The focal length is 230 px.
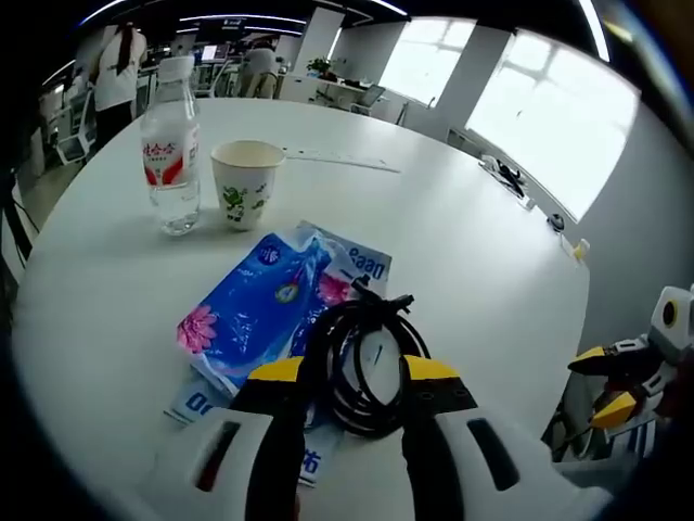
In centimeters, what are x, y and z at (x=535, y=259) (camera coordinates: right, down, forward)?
(49.2, 0.3, 48.1)

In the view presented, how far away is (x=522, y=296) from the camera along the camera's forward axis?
1.072ft

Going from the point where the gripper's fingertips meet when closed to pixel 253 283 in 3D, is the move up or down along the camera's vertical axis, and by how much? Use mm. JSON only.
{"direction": "up", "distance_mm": 31}

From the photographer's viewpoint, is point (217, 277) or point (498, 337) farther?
point (498, 337)

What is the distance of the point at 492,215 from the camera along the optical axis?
554 millimetres

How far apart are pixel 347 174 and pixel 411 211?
0.430 ft

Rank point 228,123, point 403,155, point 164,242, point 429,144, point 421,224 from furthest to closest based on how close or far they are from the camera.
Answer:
point 429,144
point 403,155
point 228,123
point 421,224
point 164,242

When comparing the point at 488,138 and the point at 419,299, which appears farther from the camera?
the point at 488,138

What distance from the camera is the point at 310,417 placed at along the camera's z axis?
0.119 metres

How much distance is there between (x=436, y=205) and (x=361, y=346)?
353mm

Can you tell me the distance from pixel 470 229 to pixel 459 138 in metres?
2.020

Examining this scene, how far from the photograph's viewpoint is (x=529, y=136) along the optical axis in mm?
1620

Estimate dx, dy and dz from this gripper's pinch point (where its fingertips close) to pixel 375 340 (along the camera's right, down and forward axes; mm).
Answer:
(20, 18, 59)

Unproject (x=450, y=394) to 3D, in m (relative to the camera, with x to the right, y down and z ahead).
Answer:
(0.033, 0.046, 0.063)

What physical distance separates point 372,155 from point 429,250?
30.9cm

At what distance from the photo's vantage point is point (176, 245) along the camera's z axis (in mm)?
179

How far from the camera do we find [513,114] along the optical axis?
1697mm

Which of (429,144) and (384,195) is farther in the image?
(429,144)

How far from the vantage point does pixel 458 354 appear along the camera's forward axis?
20.6cm

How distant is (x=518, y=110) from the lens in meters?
1.619

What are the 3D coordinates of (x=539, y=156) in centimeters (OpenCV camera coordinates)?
(190.0, -104.4, 159.4)

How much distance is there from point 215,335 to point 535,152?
2.723 m

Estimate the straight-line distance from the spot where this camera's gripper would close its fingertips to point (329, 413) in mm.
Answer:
52

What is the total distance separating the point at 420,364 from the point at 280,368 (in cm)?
6.2

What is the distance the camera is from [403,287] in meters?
0.247

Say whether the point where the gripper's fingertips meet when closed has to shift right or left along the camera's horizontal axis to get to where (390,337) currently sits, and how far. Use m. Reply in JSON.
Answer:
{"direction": "right", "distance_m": 0.035}

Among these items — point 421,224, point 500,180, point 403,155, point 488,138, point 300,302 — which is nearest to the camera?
point 300,302
